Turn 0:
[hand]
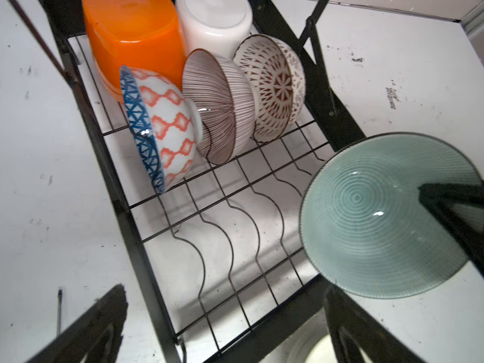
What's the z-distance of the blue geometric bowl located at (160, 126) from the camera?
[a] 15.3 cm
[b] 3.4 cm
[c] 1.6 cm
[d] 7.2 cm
[a]
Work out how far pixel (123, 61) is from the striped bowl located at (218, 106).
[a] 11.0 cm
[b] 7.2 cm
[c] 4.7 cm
[a]
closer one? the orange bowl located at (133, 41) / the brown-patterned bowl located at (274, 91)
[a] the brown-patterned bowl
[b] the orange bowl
[b]
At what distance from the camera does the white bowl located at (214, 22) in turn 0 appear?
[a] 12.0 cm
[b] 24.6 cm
[b]
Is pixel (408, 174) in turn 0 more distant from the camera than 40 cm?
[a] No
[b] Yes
[a]
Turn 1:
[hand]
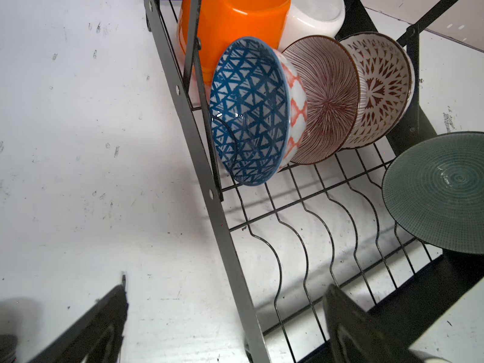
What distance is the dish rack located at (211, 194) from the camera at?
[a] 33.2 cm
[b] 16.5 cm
[b]
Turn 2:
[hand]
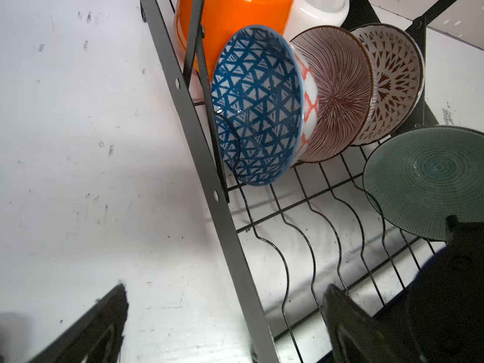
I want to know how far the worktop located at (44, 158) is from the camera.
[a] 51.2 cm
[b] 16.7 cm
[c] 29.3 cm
[b]
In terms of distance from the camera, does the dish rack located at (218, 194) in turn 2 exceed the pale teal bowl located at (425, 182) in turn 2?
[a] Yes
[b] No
[b]
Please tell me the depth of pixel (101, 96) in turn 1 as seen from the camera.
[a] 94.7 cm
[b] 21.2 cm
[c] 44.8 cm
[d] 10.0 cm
[b]
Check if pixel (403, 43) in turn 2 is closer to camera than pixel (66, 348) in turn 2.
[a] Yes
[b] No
[b]
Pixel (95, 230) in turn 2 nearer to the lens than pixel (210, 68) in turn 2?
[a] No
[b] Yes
[b]
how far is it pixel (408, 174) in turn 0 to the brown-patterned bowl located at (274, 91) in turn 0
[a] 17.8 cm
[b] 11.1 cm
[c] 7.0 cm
[a]
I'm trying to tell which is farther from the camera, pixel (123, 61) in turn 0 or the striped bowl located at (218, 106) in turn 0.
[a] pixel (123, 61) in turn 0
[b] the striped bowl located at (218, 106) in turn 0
[b]
